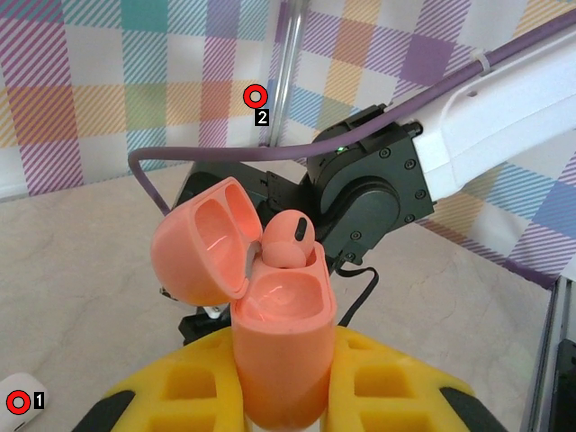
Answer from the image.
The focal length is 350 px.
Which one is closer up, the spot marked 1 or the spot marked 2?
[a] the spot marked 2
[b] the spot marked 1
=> [b]
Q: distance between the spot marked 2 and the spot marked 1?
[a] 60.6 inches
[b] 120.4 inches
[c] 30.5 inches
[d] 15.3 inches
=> [c]
